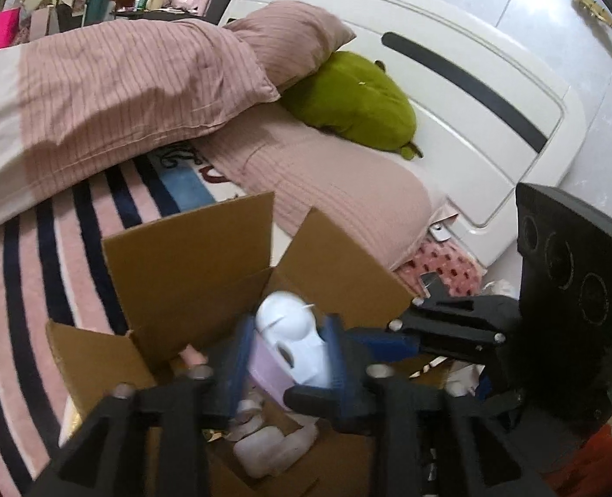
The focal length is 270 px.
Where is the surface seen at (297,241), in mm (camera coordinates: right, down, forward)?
(-7, -6, 220)

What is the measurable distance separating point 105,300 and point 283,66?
49.5 centimetres

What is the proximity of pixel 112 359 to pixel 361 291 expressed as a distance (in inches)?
6.86

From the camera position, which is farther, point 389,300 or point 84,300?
point 84,300

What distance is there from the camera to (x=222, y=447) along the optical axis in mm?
186

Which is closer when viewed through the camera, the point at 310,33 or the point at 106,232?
the point at 106,232

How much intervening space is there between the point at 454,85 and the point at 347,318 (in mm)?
678

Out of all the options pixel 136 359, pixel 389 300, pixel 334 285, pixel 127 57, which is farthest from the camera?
pixel 127 57

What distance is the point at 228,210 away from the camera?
0.174m

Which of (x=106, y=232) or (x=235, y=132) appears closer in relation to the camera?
(x=106, y=232)

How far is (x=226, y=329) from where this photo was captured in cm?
25.6

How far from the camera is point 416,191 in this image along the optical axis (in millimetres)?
505

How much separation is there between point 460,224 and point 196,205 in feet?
2.044

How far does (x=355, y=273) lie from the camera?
7.78 inches

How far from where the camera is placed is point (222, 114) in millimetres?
400

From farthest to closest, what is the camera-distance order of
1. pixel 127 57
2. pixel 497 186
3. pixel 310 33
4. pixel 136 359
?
pixel 497 186
pixel 310 33
pixel 127 57
pixel 136 359

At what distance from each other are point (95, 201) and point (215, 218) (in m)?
0.319

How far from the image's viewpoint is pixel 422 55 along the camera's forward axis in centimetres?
54.3

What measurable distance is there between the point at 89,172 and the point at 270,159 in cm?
30.8

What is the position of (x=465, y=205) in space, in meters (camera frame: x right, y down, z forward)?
(0.415, -0.111, 0.598)

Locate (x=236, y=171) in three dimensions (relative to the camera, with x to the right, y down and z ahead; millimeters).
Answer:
(-126, -141, 460)

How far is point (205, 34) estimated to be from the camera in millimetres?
337

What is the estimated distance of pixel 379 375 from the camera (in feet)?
0.253
